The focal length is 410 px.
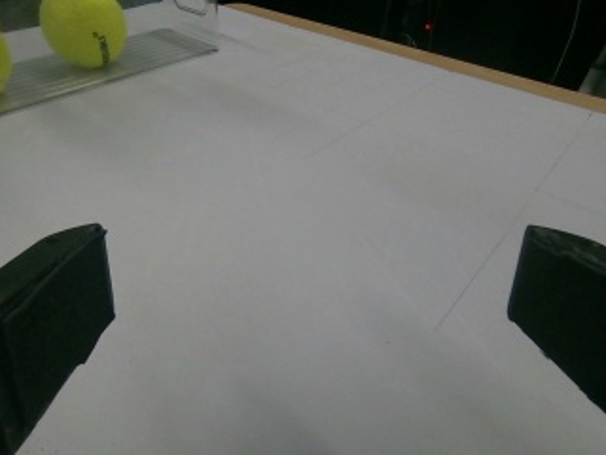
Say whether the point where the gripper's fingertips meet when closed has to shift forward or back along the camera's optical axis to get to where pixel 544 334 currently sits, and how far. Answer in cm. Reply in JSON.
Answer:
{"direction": "back", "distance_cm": 2.7}

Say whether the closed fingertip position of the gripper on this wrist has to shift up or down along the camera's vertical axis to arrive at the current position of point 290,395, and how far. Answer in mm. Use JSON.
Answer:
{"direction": "down", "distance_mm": 49}

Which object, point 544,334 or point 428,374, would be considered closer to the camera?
point 544,334

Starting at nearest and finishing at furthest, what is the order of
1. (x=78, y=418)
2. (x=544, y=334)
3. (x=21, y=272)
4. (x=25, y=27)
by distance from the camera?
(x=21, y=272)
(x=544, y=334)
(x=78, y=418)
(x=25, y=27)

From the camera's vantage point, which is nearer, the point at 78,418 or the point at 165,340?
the point at 78,418

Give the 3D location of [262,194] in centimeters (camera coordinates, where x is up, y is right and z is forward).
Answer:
(1.8, -2.3, 22.8)

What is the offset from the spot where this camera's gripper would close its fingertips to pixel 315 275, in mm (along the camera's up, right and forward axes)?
(-13, 4, 72)

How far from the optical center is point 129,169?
0.236 metres

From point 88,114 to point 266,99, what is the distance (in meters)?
0.132

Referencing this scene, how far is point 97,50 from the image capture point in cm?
31.8

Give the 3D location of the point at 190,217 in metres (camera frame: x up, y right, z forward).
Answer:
(0.005, -0.058, 0.209)

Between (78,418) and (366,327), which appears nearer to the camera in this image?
(78,418)

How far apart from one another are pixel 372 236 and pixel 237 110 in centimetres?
15.6

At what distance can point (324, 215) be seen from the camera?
0.218 meters

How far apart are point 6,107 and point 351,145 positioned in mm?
246

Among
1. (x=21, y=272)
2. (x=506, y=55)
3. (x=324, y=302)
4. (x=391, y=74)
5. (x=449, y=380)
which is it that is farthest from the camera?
(x=506, y=55)

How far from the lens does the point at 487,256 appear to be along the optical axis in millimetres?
203

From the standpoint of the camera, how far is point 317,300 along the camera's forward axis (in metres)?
0.174

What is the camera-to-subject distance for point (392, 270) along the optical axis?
19.2 cm

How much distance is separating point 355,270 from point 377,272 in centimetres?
1.0

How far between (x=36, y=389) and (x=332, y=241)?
15.3 cm

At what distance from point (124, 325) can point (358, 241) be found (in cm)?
11.3

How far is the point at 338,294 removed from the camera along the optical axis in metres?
0.178

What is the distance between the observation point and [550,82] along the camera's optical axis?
139.4 cm

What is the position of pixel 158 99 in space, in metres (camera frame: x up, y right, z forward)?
(0.099, -0.112, 0.310)

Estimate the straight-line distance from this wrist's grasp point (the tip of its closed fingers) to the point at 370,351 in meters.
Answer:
0.064

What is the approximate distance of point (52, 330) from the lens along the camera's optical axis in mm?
66
